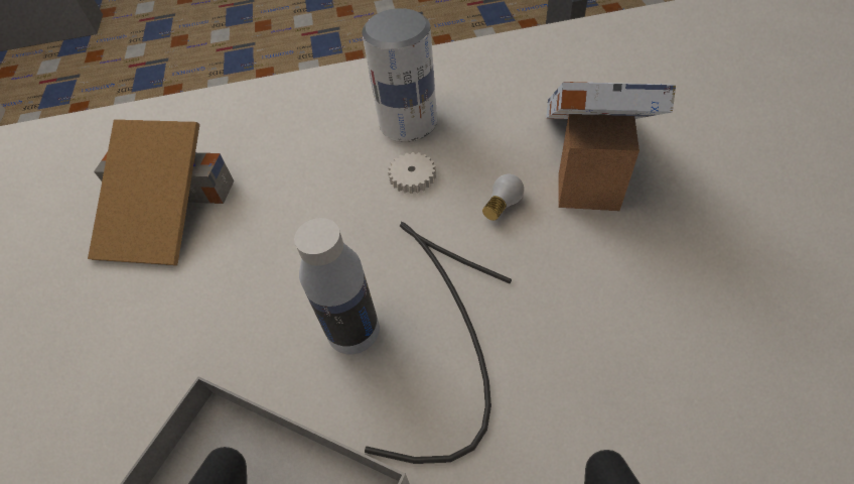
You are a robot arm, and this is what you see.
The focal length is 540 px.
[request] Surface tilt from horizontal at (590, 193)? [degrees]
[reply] 90
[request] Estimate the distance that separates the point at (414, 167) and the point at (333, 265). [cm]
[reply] 22
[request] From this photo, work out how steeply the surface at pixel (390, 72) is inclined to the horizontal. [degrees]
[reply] 90
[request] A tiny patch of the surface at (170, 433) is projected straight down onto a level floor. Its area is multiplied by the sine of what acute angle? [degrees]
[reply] 0
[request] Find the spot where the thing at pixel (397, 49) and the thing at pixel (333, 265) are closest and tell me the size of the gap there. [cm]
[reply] 21
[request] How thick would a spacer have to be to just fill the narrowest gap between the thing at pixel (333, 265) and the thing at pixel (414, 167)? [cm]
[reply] 14
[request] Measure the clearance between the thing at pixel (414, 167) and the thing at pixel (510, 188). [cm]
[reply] 6
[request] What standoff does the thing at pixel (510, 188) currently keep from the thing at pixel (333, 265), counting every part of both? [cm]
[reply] 14
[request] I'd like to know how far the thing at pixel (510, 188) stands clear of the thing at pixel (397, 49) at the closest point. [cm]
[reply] 11
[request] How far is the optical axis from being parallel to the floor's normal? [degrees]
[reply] 37
